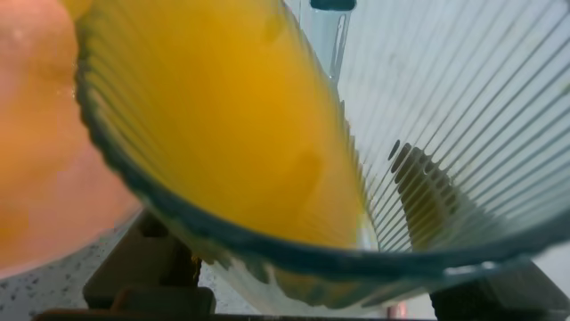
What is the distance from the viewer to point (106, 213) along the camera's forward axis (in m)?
0.107

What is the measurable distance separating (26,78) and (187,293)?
0.446 ft

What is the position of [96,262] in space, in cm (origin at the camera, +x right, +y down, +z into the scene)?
(-10.9, 5.8, 16.8)

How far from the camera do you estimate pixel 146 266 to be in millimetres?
71

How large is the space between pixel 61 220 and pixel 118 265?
5.2 centimetres

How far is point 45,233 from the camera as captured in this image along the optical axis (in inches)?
3.84

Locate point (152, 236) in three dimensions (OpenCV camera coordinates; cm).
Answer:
(-3.6, 2.0, 7.9)

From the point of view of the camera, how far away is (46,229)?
0.099 m

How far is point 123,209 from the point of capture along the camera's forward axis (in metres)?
0.108

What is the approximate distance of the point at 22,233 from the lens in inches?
3.79

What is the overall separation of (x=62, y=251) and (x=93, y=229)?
0.036 feet

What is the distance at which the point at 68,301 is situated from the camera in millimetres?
154

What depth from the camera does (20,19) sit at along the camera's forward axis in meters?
0.128

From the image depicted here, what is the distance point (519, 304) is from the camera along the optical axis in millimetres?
64

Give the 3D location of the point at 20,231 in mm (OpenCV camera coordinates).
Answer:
(-89, 23, 97)
